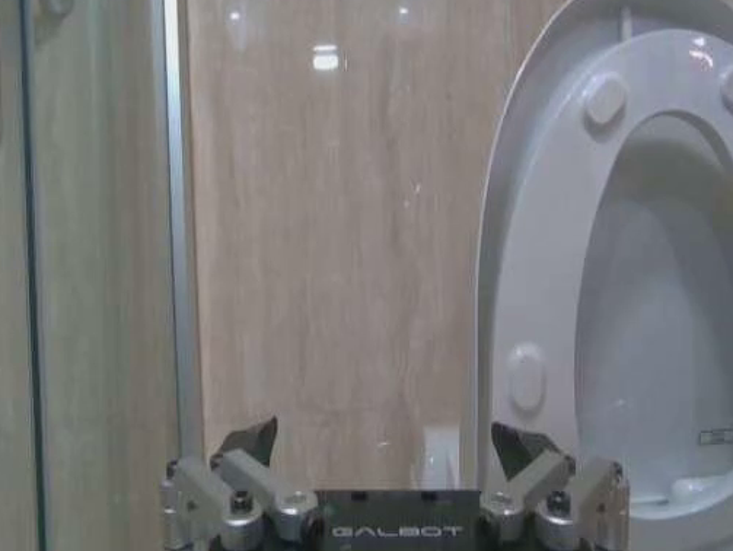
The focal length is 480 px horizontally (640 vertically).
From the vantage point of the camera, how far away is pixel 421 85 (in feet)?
2.77

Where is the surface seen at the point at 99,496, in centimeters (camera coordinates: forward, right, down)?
(50.9, -29.5, 18.3)

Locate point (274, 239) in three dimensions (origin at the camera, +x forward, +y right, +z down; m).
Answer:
(0.809, -0.160, -0.045)

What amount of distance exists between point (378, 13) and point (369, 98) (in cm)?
11.8

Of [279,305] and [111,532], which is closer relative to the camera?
[111,532]

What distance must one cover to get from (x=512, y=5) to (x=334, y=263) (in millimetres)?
482

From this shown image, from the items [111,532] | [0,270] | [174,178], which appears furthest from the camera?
[174,178]

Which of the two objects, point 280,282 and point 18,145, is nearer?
point 18,145

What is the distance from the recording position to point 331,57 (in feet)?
2.75

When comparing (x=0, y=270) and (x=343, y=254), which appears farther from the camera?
(x=343, y=254)

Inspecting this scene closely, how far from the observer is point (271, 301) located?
79.8 cm

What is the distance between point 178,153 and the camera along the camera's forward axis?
76.3 centimetres

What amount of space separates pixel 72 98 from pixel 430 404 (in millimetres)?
601

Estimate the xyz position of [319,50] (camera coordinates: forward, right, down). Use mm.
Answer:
(839, -85, -299)

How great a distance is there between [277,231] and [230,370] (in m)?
0.19

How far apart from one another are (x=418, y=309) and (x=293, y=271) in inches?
8.68

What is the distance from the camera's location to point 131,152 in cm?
64.1

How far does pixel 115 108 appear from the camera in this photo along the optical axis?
1.973ft

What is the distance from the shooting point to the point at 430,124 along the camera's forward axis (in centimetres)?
84.0

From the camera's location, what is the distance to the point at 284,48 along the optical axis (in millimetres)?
837

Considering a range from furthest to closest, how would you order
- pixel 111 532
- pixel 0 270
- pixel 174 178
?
pixel 174 178, pixel 111 532, pixel 0 270

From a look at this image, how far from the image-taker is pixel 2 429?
361 mm

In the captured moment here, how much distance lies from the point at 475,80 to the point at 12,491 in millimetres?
785
